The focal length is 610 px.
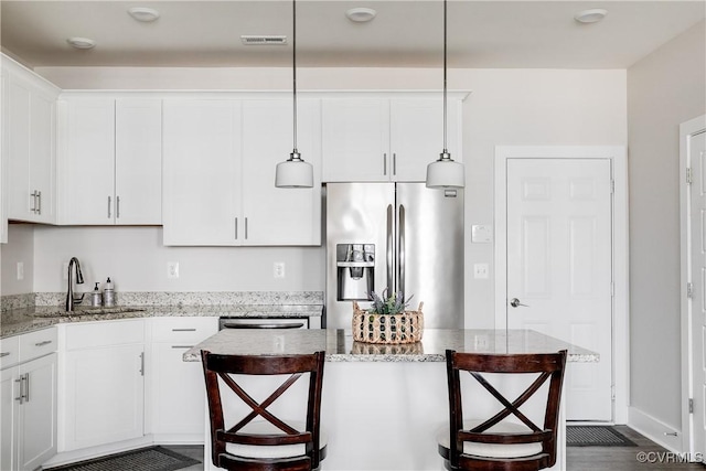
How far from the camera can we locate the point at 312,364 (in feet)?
6.70

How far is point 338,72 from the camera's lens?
4602mm

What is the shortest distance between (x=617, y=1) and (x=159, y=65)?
3119 mm

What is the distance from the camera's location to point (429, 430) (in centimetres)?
259

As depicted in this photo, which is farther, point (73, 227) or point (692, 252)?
point (73, 227)

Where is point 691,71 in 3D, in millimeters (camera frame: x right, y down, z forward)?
(2055, -999, 3707)

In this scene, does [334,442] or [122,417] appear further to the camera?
[122,417]

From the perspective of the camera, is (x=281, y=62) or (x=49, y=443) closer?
(x=49, y=443)

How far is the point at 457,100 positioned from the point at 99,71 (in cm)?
265

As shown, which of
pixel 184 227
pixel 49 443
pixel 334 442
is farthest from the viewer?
pixel 184 227

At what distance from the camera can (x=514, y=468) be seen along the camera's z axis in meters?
2.06

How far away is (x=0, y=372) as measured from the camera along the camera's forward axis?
2949 millimetres

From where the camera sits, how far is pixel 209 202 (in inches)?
167

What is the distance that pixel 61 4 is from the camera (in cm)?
336

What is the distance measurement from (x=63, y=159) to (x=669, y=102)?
407 centimetres

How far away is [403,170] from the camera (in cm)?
421

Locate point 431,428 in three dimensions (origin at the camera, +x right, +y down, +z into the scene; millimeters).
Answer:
(335, 820, 2592)

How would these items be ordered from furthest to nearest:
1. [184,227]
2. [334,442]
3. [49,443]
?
[184,227] > [49,443] > [334,442]

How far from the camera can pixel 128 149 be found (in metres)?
4.23

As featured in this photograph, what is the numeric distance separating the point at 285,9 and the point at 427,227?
1.57 m

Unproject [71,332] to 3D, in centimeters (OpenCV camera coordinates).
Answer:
(-167, 58, 362)

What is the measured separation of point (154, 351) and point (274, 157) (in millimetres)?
1521

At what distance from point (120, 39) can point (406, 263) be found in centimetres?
234
